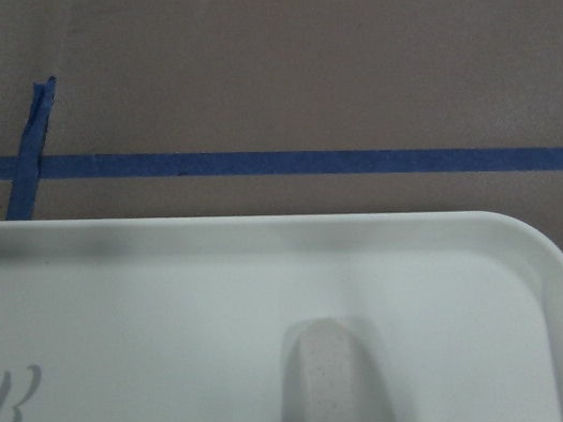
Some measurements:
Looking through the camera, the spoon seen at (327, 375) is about 170 millimeters away.
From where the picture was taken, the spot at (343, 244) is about 183 millimeters away.
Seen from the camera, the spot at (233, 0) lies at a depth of 226 millimeters.
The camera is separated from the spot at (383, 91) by 207 millimeters.
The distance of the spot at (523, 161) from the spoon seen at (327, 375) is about 113 millimeters.
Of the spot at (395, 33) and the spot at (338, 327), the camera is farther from the spot at (395, 33).
